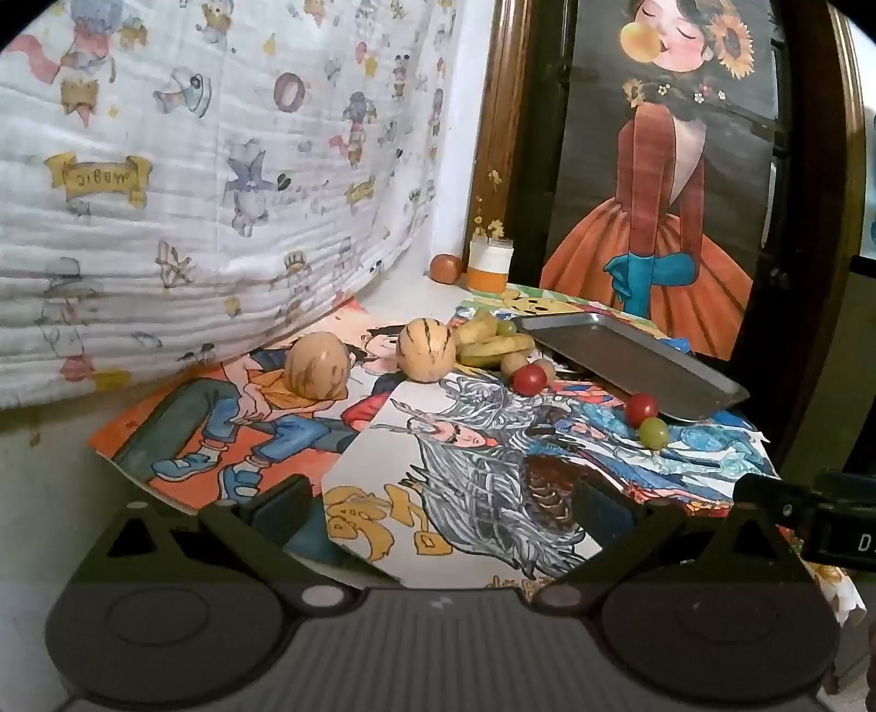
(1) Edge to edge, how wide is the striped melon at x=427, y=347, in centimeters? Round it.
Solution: about 5 centimeters
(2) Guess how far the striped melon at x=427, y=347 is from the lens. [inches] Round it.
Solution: about 13 inches
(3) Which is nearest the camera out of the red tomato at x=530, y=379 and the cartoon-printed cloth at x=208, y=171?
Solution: the cartoon-printed cloth
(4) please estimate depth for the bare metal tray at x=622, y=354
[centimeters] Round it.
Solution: about 49 centimeters
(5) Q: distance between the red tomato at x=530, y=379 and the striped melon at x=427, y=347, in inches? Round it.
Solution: about 4 inches
